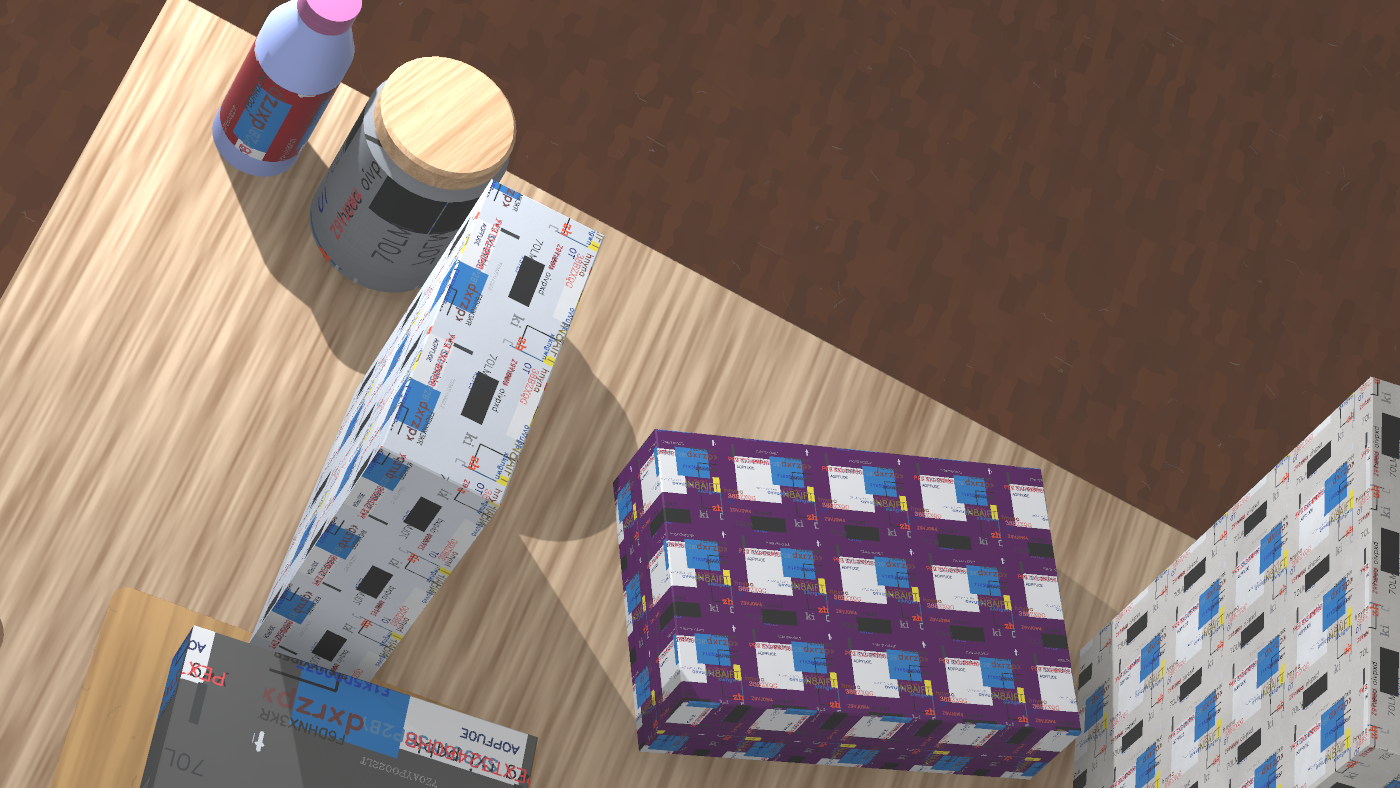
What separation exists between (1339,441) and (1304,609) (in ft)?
0.273

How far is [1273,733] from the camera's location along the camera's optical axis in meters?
1.902

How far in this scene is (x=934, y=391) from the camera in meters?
3.178

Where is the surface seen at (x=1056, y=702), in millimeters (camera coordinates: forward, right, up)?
(2060, 182, -157)

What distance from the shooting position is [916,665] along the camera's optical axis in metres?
2.038

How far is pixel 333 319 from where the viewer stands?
6.824 ft

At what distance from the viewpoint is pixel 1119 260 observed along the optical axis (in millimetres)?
3316

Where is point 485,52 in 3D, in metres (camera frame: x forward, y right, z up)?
(3.171, -0.168, 0.268)

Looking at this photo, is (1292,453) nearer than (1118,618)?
Yes

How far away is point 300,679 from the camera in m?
1.926

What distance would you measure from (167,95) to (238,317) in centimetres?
13.4

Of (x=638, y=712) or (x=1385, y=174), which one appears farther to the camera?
(x=1385, y=174)

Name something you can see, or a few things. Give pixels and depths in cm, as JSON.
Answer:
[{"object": "bottle", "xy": [285, 84], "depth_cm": 203.6}, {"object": "box", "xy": [430, 436], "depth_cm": 181.4}]

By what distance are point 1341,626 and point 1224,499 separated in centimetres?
137.7

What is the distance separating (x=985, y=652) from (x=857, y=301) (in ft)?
3.781

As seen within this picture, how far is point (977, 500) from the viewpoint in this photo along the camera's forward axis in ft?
6.900

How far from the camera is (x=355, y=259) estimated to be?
6.804ft

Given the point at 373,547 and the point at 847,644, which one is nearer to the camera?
the point at 373,547
